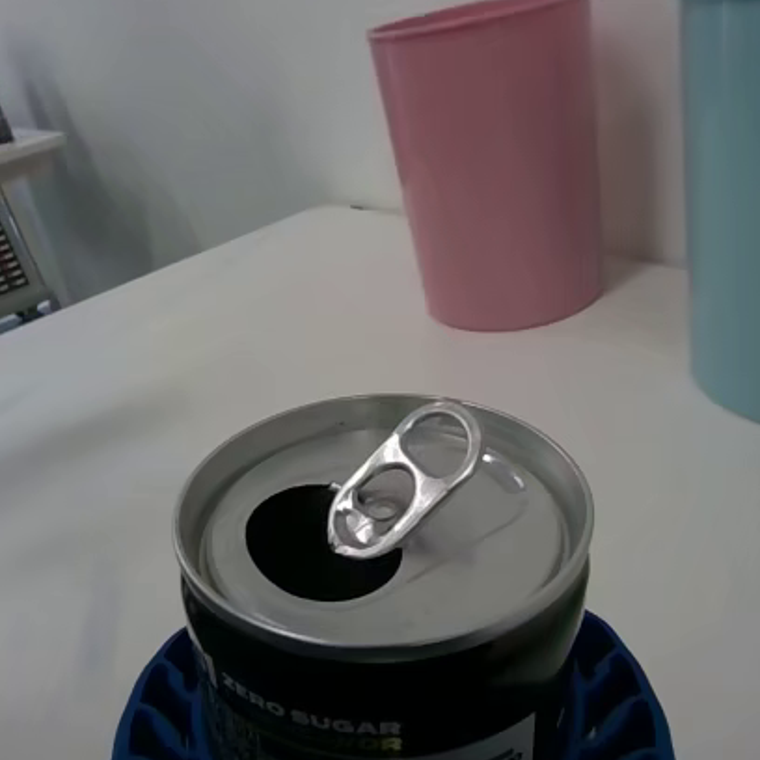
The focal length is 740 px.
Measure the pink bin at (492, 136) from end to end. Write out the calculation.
Physical span ≈ 26.6 cm
Opposite edges: (477, 2), (541, 322)
Span in the image = √((541 − 477)² + (322 − 2)²) = 326 px
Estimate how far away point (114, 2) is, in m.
1.24
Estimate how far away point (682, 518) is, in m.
0.35
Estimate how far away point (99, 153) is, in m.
1.68
